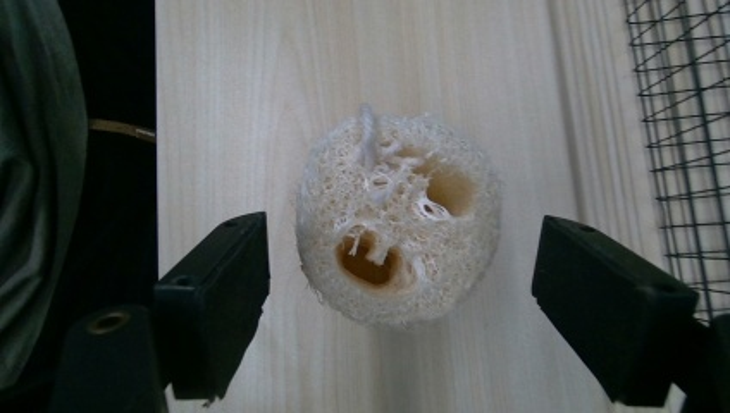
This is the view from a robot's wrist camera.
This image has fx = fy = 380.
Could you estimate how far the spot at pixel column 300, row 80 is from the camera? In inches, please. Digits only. 7.6
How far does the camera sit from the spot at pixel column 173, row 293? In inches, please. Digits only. 2.5
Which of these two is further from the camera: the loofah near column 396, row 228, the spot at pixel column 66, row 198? spot at pixel column 66, row 198
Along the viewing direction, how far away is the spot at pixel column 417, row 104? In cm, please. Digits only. 19.0
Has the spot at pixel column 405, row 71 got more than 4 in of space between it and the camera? Yes.
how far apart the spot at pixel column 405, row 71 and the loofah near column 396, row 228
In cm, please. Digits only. 11.8
